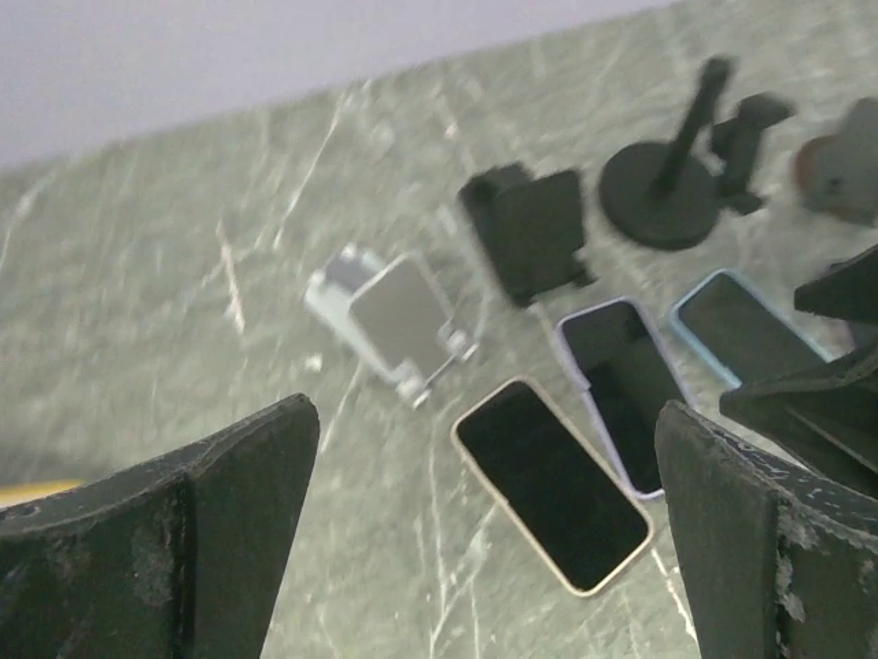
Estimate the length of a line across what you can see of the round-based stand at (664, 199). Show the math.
True size ≈ 10.8 cm
Endpoints: (603, 169), (714, 224)
Apparent size = √((714 - 603)² + (224 - 169)²) = 124 px
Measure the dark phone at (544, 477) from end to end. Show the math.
True size ≈ 14.8 cm
Endpoints: (481, 404), (621, 567)
Apparent size = √((621 - 481)² + (567 - 404)²) = 215 px
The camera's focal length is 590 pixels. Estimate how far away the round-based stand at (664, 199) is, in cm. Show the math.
Distance = focal length × true size / apparent size = 590 × 10.8 / 124 = 51.4 cm
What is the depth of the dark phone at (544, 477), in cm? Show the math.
Distance = focal length × true size / apparent size = 590 × 14.8 / 215 = 40.6 cm
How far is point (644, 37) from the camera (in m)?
0.620
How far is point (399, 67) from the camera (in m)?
0.582
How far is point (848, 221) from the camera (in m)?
0.539
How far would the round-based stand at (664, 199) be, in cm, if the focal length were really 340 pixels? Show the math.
Distance = focal length × true size / apparent size = 340 × 10.8 / 124 = 29.6 cm
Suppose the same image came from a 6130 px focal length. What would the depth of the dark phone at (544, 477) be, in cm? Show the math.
Distance = focal length × true size / apparent size = 6130 × 14.8 / 215 = 422.0 cm
